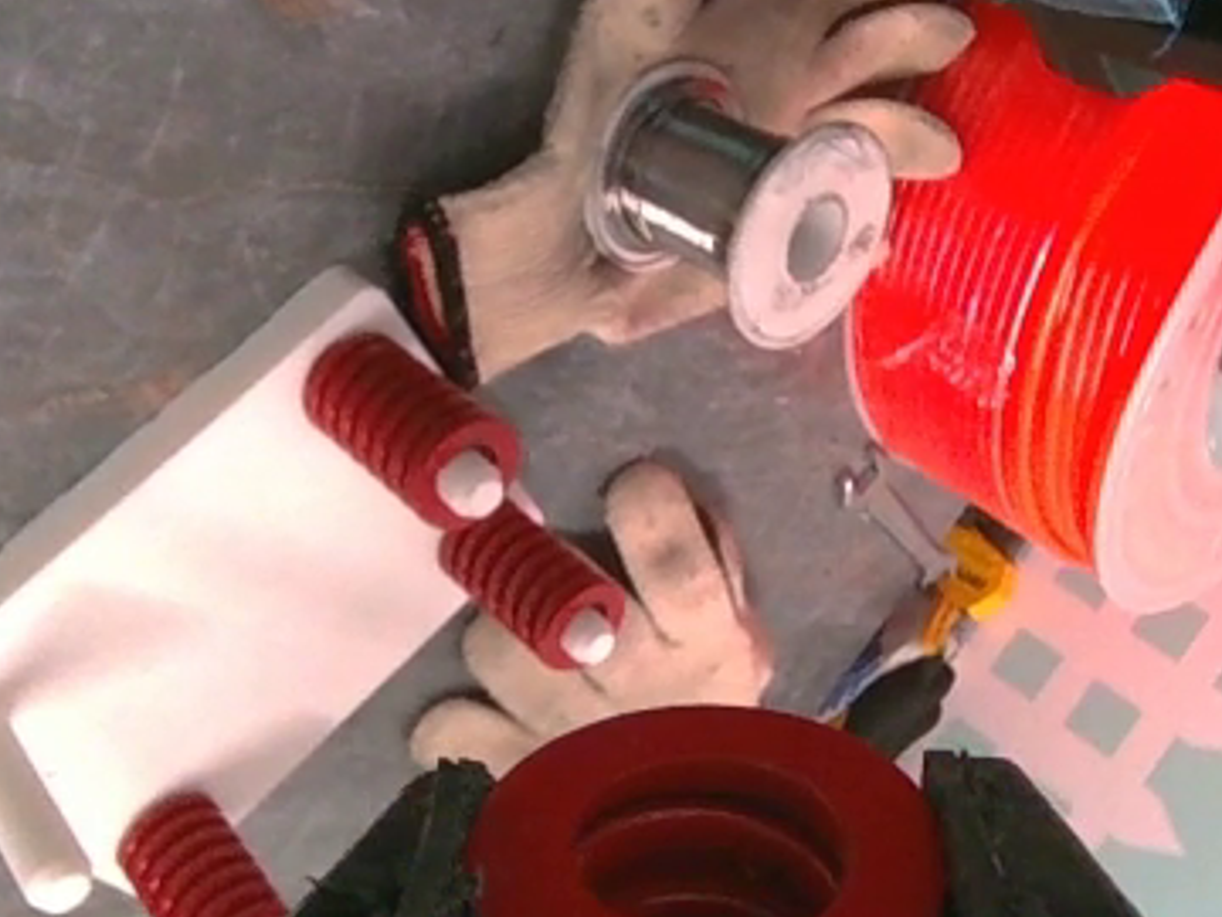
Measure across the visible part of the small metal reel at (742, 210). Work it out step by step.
Physical size ≈ 8.1 cm
Edge pixels: (606, 156), (877, 264)
Size in the image = sqrt((877 - 606)^2 + (264 - 156)^2) = 292 px
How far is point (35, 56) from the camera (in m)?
0.263
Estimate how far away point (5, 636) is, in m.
0.306
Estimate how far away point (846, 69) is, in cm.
40.9
